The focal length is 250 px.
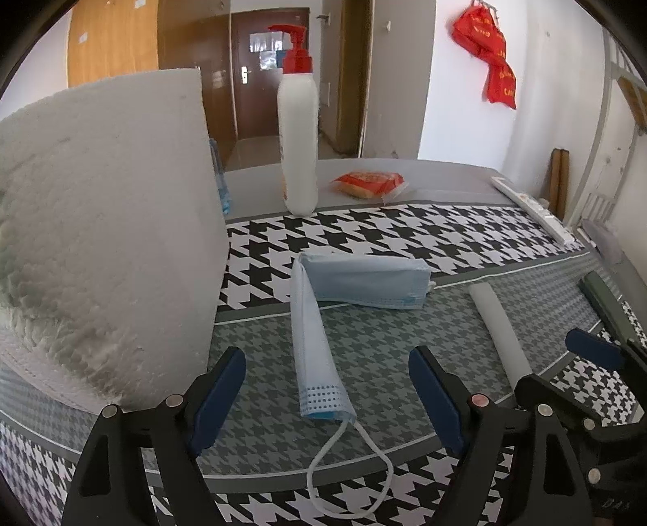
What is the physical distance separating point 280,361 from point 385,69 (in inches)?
70.71

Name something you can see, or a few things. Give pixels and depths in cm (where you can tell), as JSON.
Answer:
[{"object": "fluffy white cushion", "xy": [100, 222]}, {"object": "red snack packet", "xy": [369, 183], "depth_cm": 28.2}, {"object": "pump bottle", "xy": [298, 132], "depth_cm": 20.4}, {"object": "houndstooth tablecloth", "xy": [406, 230], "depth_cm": 24.9}]

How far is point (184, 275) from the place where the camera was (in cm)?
11.9

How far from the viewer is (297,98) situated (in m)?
0.18

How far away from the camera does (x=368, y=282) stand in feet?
0.51

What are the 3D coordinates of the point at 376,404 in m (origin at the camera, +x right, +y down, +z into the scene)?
(0.030, 0.080, 0.124)

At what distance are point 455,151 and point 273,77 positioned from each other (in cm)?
281.8

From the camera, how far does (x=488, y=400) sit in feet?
0.20

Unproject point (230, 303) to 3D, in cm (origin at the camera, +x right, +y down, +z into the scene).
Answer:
(-7.0, 3.0, 17.7)

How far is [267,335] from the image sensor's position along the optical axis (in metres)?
0.16

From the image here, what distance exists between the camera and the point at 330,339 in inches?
6.18

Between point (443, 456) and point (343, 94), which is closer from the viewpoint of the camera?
point (443, 456)

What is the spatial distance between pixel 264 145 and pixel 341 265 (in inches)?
127.36

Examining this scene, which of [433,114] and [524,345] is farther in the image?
[433,114]

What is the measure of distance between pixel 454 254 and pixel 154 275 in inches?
9.48

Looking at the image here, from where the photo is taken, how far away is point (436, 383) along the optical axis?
7.7 cm

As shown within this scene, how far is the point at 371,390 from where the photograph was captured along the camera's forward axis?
13.1 cm

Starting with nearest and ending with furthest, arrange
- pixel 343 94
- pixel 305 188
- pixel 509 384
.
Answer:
1. pixel 509 384
2. pixel 305 188
3. pixel 343 94
